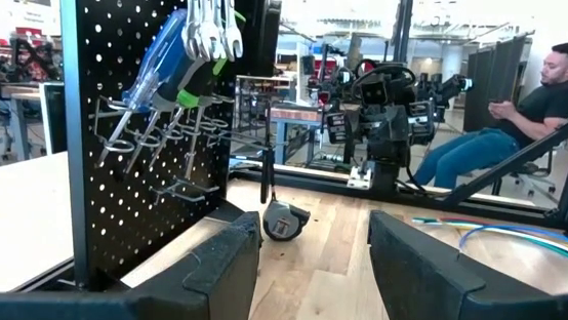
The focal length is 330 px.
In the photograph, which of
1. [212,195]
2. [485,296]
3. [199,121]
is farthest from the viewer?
[212,195]

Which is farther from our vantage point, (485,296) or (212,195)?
(212,195)

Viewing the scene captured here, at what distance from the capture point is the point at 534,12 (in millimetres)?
3831

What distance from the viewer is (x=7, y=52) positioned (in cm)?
315.0

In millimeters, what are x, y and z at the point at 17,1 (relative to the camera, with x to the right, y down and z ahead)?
(-2662, -1585, 3371)

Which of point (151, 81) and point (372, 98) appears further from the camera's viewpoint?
point (372, 98)

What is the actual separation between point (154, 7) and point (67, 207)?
1.503 feet

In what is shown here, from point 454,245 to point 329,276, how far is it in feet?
0.83

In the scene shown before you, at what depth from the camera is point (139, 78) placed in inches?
11.05

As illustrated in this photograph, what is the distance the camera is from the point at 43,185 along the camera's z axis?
28.68 inches

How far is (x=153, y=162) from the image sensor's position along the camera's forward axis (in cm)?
39.4

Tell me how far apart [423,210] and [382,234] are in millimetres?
671

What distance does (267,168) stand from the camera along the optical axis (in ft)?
1.69

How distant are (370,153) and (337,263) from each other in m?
0.33

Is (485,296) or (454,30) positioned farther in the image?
(454,30)

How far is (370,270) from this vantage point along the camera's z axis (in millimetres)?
463

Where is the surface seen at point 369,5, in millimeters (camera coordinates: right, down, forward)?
(1057, -1900, 4112)

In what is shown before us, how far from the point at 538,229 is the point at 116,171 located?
71.3cm

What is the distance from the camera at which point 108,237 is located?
1.148 feet

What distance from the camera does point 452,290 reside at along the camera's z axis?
6.1 centimetres

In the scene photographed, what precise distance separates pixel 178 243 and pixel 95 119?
0.26 m

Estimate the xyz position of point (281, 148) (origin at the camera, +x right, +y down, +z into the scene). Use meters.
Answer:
(-0.016, -0.077, 2.204)

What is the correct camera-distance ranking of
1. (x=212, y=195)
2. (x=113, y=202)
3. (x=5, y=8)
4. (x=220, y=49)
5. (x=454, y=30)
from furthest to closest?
(x=454, y=30) > (x=5, y=8) > (x=212, y=195) > (x=113, y=202) > (x=220, y=49)
